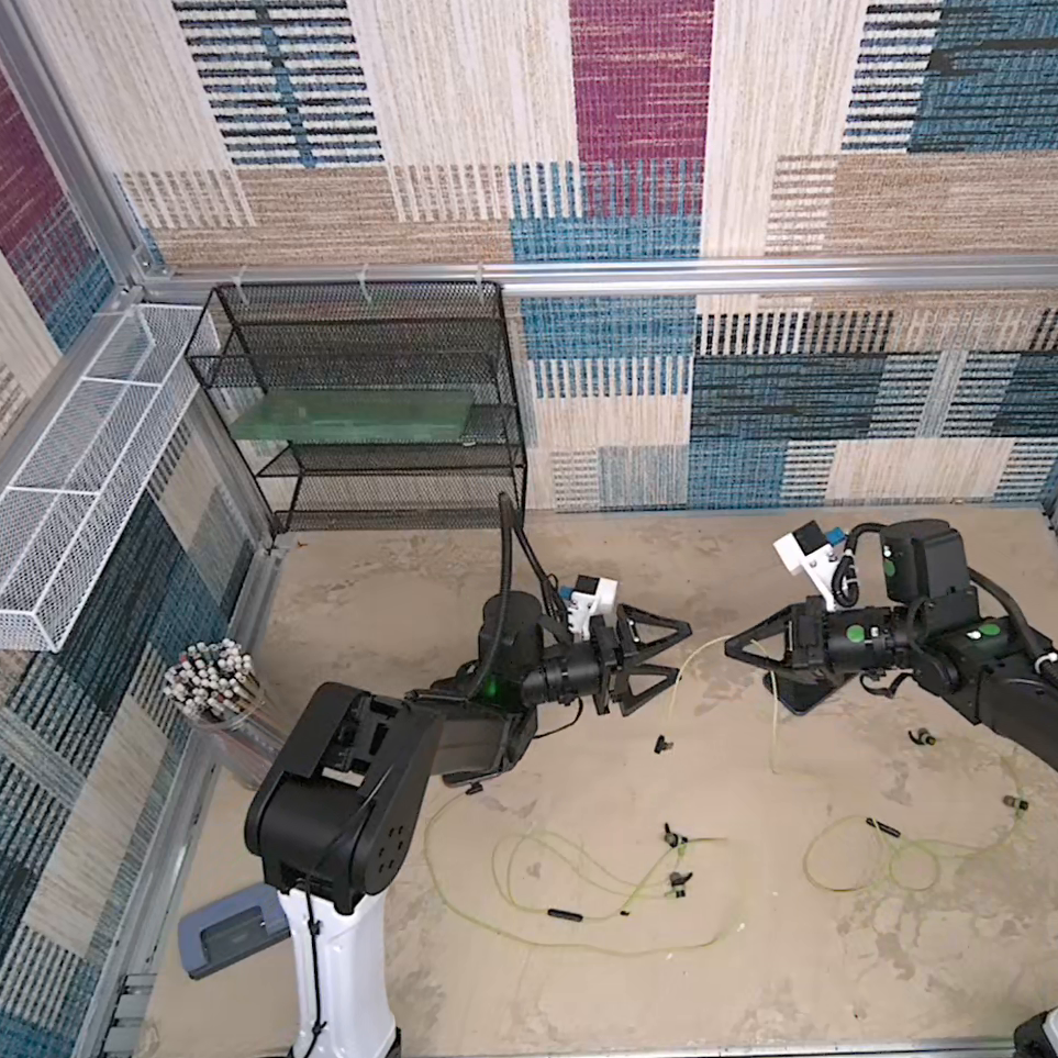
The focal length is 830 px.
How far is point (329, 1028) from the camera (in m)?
0.61
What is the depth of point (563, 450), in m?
1.19
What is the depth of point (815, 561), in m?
0.78
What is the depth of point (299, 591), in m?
1.16
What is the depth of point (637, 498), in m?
1.25
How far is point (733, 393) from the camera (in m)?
1.12
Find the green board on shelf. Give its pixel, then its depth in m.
(293, 415), 0.996 m
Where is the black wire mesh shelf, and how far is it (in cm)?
(385, 398), 109.1 cm
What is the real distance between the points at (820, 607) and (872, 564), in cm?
49.4
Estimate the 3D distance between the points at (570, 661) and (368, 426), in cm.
36.0
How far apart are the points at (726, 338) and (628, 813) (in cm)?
59.8
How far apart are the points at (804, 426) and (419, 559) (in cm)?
57.7
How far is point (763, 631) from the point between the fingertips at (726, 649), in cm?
4.2
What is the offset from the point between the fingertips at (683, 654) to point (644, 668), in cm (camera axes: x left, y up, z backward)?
4.2, -1.8, -3.3
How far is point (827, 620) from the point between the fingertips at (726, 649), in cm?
10.4
